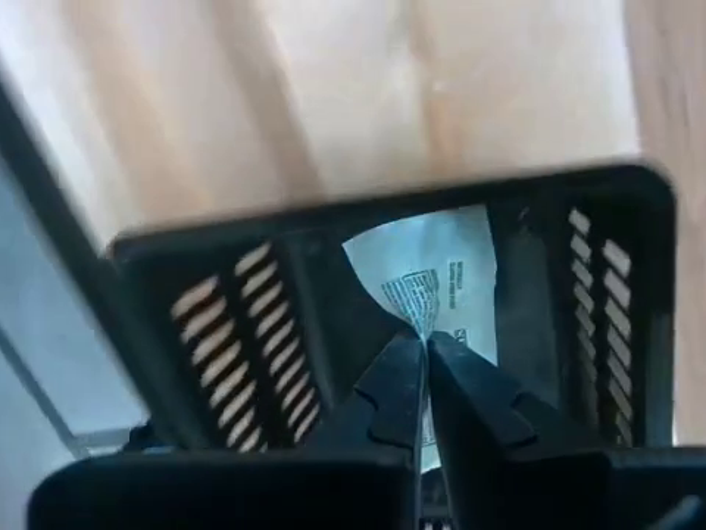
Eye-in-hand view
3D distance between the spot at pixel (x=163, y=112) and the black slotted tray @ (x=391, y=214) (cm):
9.0
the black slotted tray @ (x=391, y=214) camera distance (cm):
12.0
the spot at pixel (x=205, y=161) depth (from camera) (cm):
16.3
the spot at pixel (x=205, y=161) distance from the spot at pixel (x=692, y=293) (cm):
15.6
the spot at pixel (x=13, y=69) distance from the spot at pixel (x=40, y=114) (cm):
1.6
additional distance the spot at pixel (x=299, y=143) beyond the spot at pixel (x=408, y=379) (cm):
7.0
